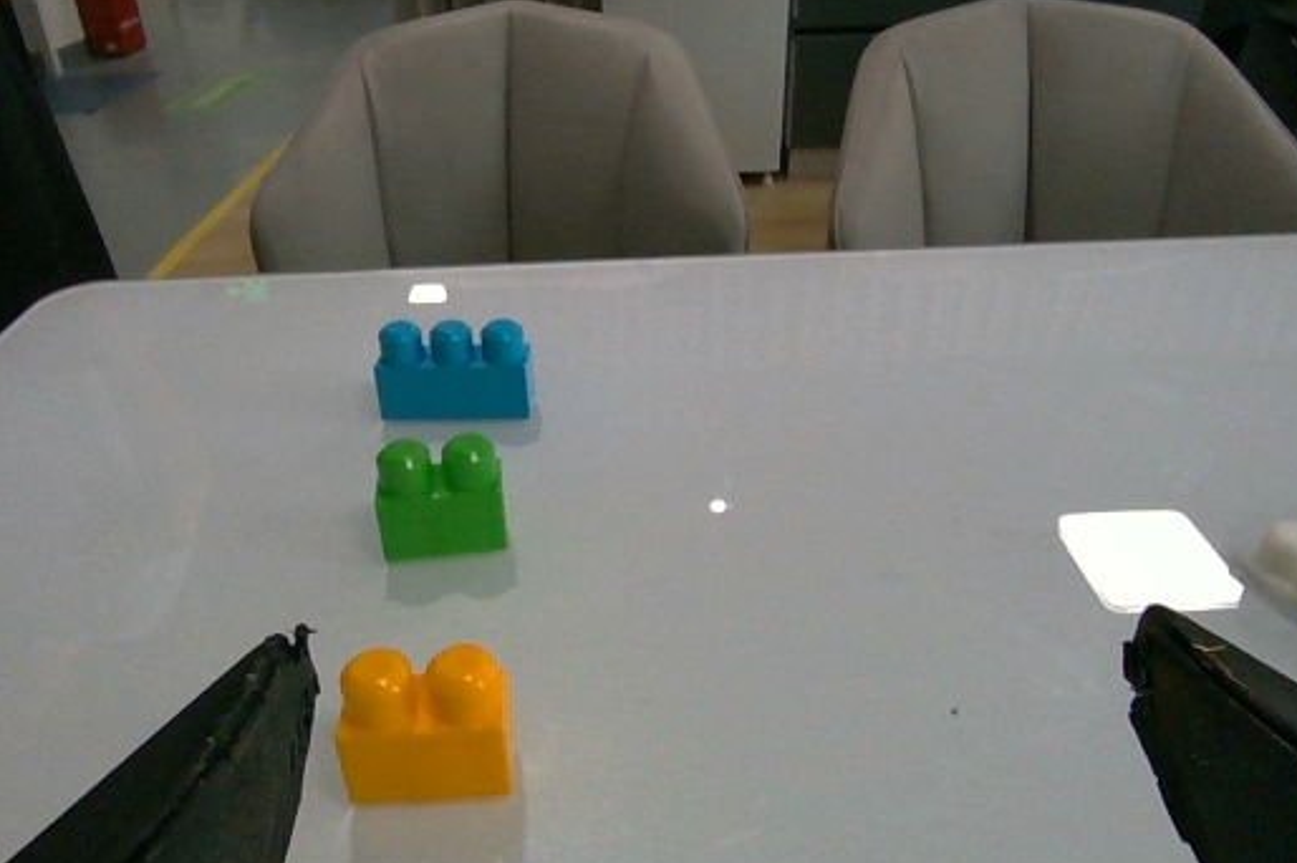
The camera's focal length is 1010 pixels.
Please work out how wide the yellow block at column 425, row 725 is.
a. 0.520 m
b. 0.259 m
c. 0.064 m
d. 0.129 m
c
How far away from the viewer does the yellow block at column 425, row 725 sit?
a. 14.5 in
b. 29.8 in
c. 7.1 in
a
